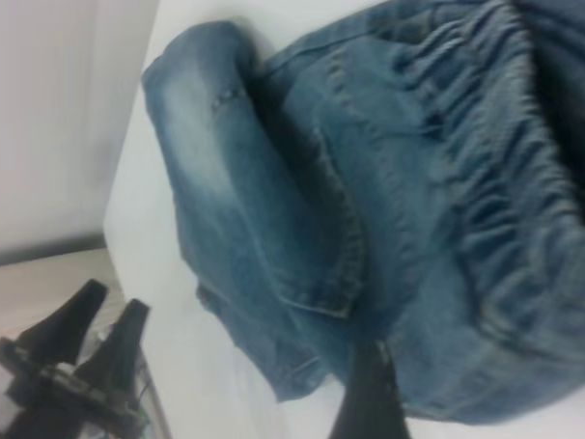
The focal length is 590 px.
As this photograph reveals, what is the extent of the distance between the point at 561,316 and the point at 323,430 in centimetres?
34.7

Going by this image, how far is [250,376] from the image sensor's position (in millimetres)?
573

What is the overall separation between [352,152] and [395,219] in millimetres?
39

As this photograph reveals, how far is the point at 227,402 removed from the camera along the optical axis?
2.154ft

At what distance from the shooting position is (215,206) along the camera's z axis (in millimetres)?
365

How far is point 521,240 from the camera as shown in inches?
6.42

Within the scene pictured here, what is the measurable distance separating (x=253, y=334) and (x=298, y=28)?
212mm

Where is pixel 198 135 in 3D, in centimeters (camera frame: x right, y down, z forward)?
(-5.7, -5.1, 35.8)

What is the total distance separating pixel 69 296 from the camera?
3.526 feet

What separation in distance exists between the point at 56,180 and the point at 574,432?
2.679ft

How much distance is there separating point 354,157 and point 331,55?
5.4cm

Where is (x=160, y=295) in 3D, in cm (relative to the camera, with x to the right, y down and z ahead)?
(-17.9, 10.4, 79.9)

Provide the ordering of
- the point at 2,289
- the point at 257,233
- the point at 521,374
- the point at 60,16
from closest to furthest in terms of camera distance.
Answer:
the point at 521,374, the point at 257,233, the point at 60,16, the point at 2,289

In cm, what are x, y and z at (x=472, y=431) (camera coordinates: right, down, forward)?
(9.3, 11.1, 30.8)

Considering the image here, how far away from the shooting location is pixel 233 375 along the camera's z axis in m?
0.618

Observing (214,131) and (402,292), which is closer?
(402,292)

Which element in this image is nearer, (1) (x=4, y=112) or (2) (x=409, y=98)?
(2) (x=409, y=98)

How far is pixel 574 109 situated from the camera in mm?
188

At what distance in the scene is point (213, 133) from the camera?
342 mm

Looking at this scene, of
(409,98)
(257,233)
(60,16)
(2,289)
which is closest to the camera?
(409,98)

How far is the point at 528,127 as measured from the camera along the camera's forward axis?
167 mm

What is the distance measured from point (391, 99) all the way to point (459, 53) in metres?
0.041
